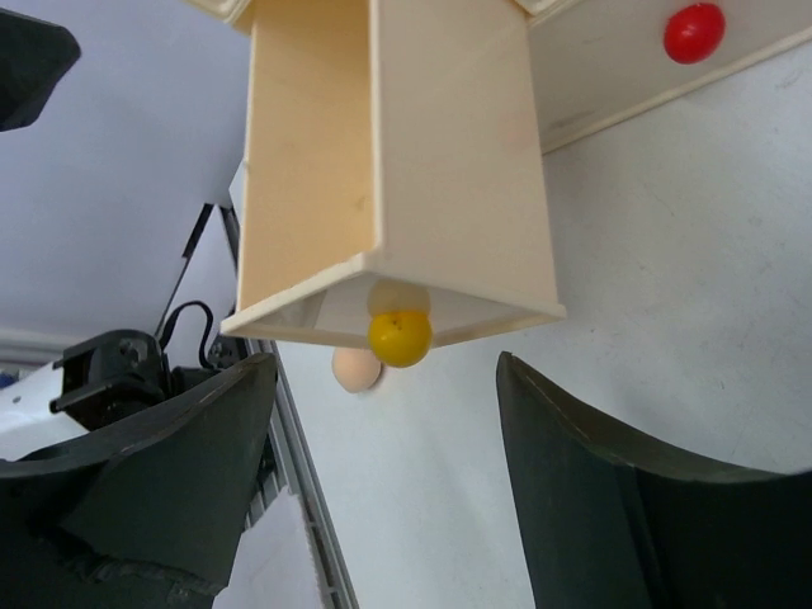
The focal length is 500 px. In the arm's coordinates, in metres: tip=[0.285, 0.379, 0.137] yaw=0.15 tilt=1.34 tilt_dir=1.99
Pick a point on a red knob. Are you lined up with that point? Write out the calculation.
Red knob: at (694, 31)
Where the gripper would land if lowered straight down: (385, 367)
Offset right in the picture ~ 0.083 m
Offset up in the picture ~ 0.115 m
Picture right, in the arm's axes = (cos(yaw), sin(yaw)) = (cos(0.15), sin(0.15)) = (0.989, 0.149)
Picture up, in the arm's axes = (-sin(yaw), cos(yaw)) = (-0.149, 0.989)
Move = offset right * picture right + offset up * picture up = 0.083 * (0.989, 0.149) + 0.115 * (-0.149, 0.989) = (0.065, 0.126) m
Target = tip + move = (0.285, 0.379) + (0.065, 0.126) = (0.350, 0.505) m
Length of the move = sqrt(0.065**2 + 0.126**2) = 0.142 m
Lined up (within 0.02 m)? 0.142 >= 0.02, so no
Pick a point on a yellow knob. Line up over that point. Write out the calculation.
Yellow knob: at (399, 335)
Where the gripper would land if lowered straight down: (385, 367)
Offset right in the picture ~ 0.010 m
Offset up in the picture ~ 0.007 m
Picture right, in the arm's axes = (cos(yaw), sin(yaw)) = (cos(0.15), sin(0.15)) = (0.989, 0.149)
Picture up, in the arm's axes = (-sin(yaw), cos(yaw)) = (-0.149, 0.989)
Move = offset right * picture right + offset up * picture up = 0.010 * (0.989, 0.149) + 0.007 * (-0.149, 0.989) = (0.009, 0.008) m
Target = tip + move = (0.285, 0.379) + (0.009, 0.008) = (0.294, 0.387) m
Length of the move = sqrt(0.009**2 + 0.008**2) = 0.012 m
Lined up to begin with (within 0.02 m)? 0.012 < 0.02, so yes
